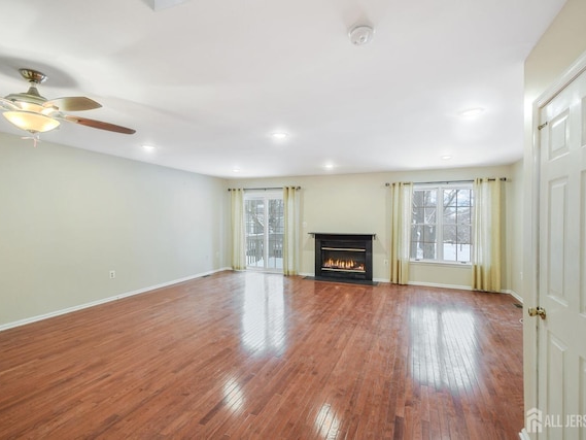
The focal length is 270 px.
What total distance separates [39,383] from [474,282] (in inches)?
255

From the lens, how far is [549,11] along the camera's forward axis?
128cm

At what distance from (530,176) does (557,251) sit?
1.69 feet

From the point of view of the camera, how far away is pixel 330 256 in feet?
21.6

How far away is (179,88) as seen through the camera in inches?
87.4

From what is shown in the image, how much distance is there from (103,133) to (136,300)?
2872mm

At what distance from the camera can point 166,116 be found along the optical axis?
9.45 ft

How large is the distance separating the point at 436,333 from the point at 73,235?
5.51 m

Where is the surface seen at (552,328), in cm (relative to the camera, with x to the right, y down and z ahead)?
(137, 57, 135)

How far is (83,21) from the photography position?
1483mm

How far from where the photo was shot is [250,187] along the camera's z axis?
7.44m

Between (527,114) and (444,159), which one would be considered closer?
(527,114)

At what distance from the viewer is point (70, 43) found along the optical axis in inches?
66.3

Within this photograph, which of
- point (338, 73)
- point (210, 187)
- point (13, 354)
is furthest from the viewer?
point (210, 187)

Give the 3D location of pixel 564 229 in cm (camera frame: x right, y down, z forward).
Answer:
(131, 4, 123)

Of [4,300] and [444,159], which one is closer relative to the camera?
[4,300]

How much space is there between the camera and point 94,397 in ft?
7.38

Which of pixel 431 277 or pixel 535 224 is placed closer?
pixel 535 224

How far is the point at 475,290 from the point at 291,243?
4.14 m

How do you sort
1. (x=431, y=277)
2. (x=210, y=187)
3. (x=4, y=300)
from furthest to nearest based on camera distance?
(x=210, y=187) > (x=431, y=277) > (x=4, y=300)

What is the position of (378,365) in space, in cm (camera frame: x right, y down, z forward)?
(85, 144, 261)

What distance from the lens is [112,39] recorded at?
5.33 ft

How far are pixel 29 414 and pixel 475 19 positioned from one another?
12.7ft
